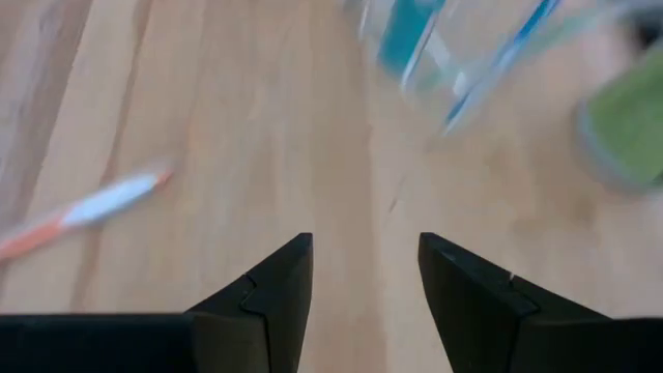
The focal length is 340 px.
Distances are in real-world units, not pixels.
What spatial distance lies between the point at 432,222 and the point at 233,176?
0.151m

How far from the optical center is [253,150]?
0.253m

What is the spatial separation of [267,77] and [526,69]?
0.808 ft

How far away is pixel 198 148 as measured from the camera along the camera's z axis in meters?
0.248

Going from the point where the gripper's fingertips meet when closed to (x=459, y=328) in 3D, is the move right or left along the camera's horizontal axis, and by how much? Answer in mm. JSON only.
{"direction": "right", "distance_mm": 19}

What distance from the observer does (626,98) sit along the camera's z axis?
25.2 centimetres

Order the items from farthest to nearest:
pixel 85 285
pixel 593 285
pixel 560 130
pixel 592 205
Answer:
pixel 560 130 > pixel 592 205 > pixel 593 285 > pixel 85 285

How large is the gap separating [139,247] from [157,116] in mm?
99

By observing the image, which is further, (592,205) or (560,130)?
(560,130)

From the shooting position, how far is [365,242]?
0.239m

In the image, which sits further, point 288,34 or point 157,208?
point 288,34

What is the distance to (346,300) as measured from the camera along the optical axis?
223 mm

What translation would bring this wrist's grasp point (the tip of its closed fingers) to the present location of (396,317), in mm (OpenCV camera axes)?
(32, 68, 114)

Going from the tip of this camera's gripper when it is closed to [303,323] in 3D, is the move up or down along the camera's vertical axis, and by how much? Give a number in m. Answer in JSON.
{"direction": "down", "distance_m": 0.018}

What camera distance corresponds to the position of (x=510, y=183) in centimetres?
27.2

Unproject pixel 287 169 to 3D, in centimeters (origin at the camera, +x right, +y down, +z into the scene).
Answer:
(-3.4, -1.4, 25.1)

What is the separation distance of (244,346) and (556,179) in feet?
1.011

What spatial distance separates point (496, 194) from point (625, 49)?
9.72 inches

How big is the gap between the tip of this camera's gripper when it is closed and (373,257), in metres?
0.131

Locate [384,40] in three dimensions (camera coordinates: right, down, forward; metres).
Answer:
(0.045, -0.128, 0.289)

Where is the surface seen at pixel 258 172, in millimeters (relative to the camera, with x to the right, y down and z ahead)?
(-55, -12, 247)

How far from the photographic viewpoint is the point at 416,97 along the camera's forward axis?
29.1 centimetres

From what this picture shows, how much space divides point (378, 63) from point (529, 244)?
19.5cm

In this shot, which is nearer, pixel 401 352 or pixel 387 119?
pixel 401 352

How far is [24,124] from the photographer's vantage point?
0.237m

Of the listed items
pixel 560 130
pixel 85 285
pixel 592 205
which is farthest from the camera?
pixel 560 130

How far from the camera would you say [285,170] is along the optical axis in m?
0.251
